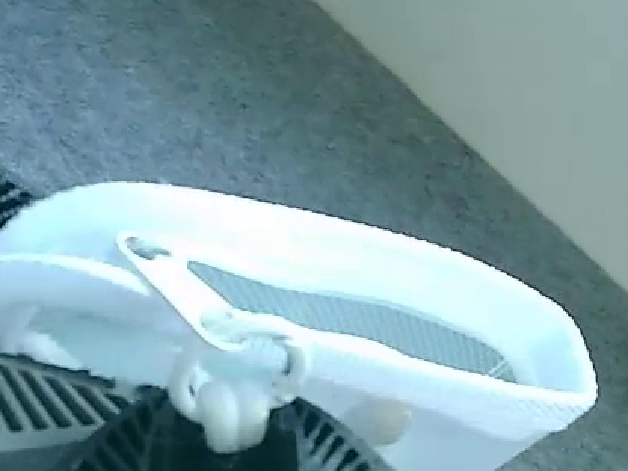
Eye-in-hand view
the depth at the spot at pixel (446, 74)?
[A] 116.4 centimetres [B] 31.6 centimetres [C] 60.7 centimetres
C
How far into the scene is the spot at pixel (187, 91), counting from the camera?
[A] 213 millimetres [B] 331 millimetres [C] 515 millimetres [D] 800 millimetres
C
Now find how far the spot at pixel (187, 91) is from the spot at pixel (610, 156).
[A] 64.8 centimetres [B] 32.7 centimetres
B
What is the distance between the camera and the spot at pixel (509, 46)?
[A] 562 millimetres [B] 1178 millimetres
A
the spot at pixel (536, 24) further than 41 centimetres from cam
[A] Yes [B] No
A
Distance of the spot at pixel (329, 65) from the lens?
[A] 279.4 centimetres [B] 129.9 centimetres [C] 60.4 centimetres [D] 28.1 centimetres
C
